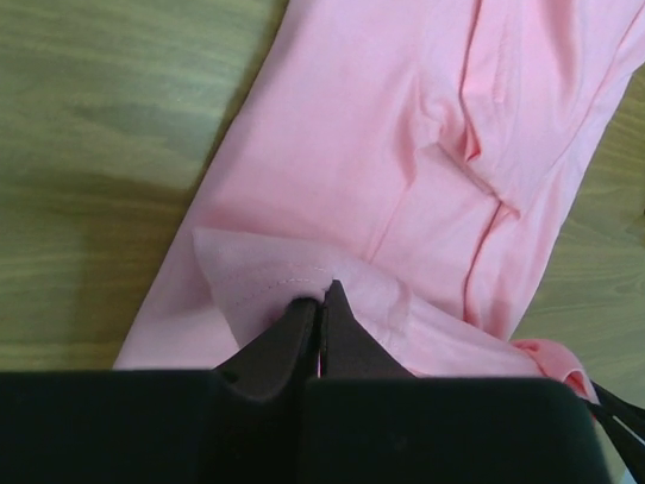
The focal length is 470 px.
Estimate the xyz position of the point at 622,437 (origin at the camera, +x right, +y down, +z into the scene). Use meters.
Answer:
(0.154, 0.100, 0.231)

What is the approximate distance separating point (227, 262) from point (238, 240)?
0.037ft

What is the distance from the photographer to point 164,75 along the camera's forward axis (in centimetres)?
16.3

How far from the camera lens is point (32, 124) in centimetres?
14.8

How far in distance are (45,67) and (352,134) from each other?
0.119 m

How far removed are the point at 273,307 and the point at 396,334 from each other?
11.2 centimetres

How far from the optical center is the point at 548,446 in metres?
0.029

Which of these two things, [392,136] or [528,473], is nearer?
[528,473]

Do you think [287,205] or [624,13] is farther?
[624,13]

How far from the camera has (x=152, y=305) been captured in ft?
0.605

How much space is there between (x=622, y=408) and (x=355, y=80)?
8.50 inches

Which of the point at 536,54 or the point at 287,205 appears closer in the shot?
the point at 287,205

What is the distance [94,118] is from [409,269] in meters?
0.174

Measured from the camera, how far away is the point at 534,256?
0.322 metres

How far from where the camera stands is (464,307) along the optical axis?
30.4 cm

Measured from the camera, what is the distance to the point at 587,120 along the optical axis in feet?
0.981

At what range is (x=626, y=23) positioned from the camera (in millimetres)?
286

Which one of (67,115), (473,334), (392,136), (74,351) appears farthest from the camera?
(473,334)

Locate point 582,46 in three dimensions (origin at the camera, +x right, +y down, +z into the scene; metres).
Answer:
(0.151, -0.113, 0.259)

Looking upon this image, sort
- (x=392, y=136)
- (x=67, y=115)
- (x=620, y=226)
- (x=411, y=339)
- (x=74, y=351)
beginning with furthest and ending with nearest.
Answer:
(x=620, y=226)
(x=411, y=339)
(x=392, y=136)
(x=74, y=351)
(x=67, y=115)

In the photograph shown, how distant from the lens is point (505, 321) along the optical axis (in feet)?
1.061

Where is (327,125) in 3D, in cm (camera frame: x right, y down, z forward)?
(0.2, -5.1, 20.2)

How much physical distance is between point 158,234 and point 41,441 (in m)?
0.157
